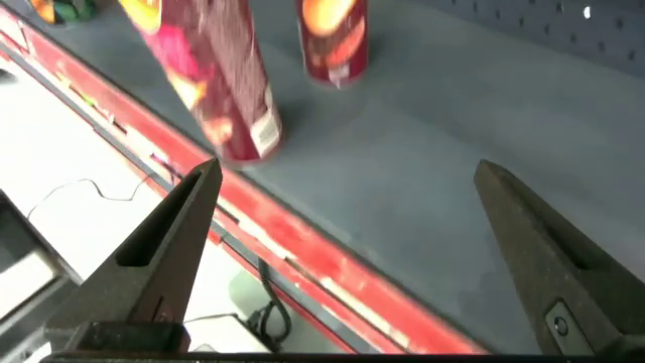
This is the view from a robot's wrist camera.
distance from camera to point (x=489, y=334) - 207 mm
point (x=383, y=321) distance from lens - 245 mm
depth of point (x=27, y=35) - 448 mm
